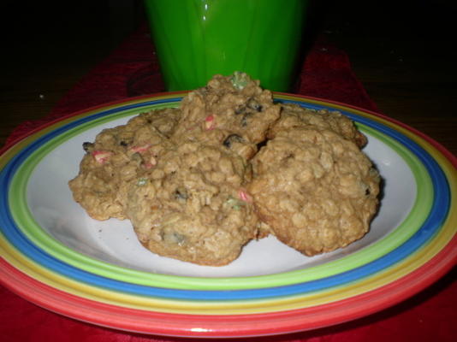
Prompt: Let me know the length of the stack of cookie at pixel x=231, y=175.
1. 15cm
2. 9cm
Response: 1.

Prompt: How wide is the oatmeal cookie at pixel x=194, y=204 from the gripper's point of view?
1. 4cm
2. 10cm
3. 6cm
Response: 3.

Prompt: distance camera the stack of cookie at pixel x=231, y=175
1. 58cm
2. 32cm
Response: 2.

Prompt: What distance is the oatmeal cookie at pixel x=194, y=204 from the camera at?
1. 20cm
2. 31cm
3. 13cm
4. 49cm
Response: 2.

